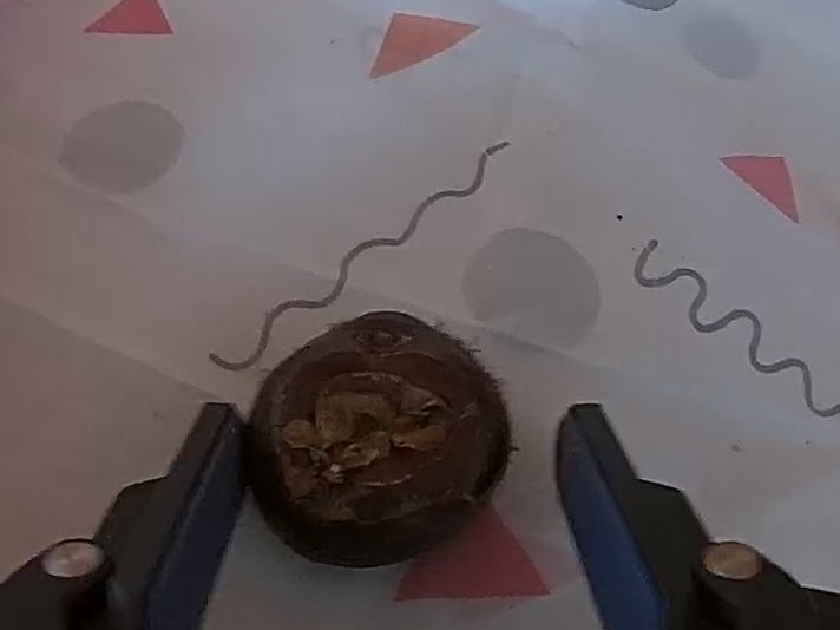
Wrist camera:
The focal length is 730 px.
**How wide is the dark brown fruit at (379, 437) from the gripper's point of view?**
4.3cm.

